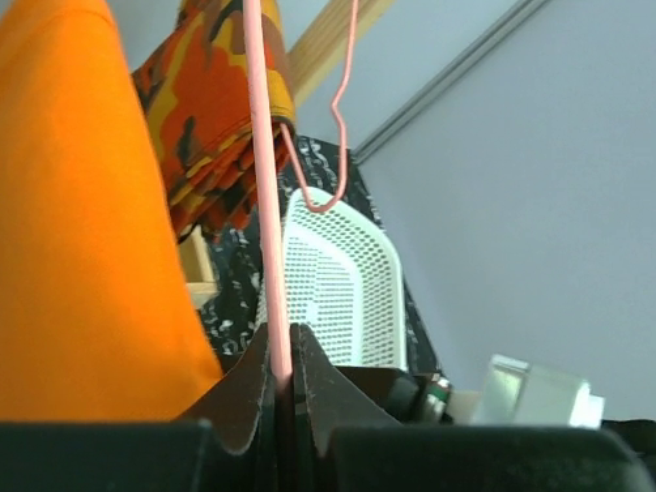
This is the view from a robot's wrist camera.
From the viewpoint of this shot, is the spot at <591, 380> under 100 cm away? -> Yes.
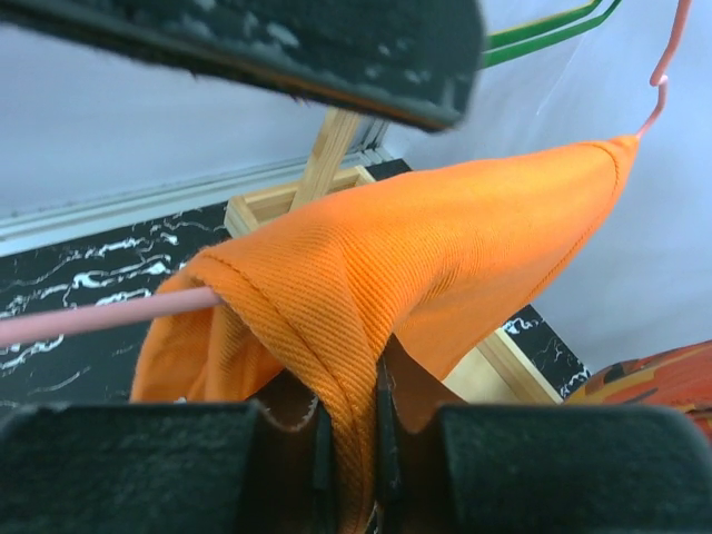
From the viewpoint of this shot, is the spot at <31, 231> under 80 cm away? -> Yes.
